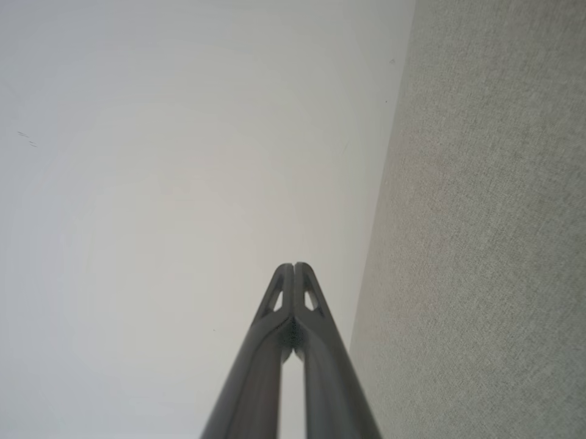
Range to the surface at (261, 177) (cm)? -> The surface at (261, 177) sits about 63.6 cm away.
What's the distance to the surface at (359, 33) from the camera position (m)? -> The surface at (359, 33) sits about 0.505 m away.
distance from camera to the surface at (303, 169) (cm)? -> 62.7 cm, roughly.
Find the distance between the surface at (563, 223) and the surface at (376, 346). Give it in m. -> 0.305 m
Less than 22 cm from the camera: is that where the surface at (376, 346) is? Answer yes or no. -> No.
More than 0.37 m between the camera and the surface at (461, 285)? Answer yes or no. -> No.
